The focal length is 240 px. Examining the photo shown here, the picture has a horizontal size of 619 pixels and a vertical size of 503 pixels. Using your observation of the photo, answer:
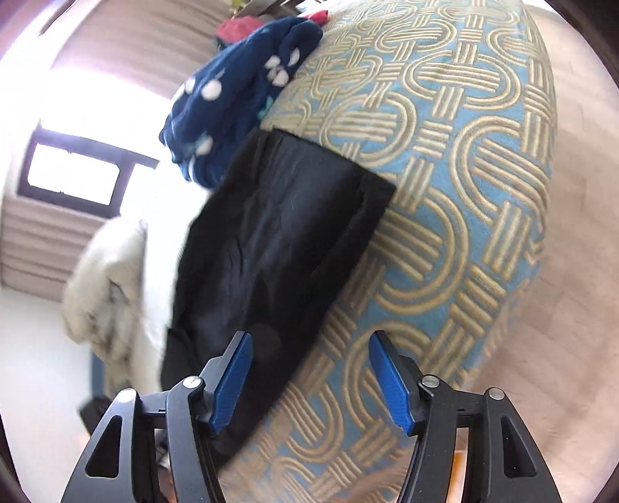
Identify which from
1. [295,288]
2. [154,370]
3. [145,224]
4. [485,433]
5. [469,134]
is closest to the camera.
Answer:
[485,433]

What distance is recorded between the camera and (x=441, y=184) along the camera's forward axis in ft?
0.34

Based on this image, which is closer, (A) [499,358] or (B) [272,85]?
(A) [499,358]

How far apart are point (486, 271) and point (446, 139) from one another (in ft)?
0.22

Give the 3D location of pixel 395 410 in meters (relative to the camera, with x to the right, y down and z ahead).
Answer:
(0.031, 0.056, 0.067)

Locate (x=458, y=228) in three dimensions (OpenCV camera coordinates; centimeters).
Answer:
(6.7, -1.2, 9.3)

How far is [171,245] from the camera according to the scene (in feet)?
1.52

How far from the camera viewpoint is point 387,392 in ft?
0.26

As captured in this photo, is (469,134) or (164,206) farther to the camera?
(164,206)

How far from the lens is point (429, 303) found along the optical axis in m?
0.10

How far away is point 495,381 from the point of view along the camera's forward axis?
6.6 centimetres

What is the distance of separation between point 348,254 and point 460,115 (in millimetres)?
103

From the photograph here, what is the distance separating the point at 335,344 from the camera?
128 millimetres

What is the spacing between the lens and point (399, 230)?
4.64 inches

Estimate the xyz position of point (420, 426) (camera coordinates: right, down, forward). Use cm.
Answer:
(3.4, 5.2, 5.3)

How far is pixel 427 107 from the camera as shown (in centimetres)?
10.9

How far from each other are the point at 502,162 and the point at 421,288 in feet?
0.24

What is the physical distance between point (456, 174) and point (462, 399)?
9.6 cm

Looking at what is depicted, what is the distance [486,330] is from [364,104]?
0.16 m

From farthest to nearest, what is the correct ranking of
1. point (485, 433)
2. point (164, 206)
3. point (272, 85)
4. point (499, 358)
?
point (164, 206), point (272, 85), point (499, 358), point (485, 433)

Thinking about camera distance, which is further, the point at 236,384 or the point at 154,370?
the point at 154,370

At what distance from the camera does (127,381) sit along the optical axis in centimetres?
79.1

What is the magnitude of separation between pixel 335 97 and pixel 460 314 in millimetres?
183
